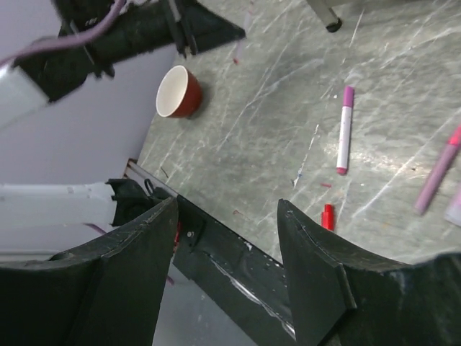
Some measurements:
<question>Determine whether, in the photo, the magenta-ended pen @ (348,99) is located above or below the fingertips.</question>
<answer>above</answer>
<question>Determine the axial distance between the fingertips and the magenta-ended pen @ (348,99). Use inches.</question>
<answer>9.6 in</answer>
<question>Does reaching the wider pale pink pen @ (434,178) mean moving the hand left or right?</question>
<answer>right</answer>
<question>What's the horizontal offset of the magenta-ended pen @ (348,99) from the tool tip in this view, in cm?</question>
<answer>right by 15.8 cm</answer>
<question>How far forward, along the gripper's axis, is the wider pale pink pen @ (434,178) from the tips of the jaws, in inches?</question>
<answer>4.2 in</answer>
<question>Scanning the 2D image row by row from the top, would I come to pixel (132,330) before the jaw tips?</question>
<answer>no</answer>
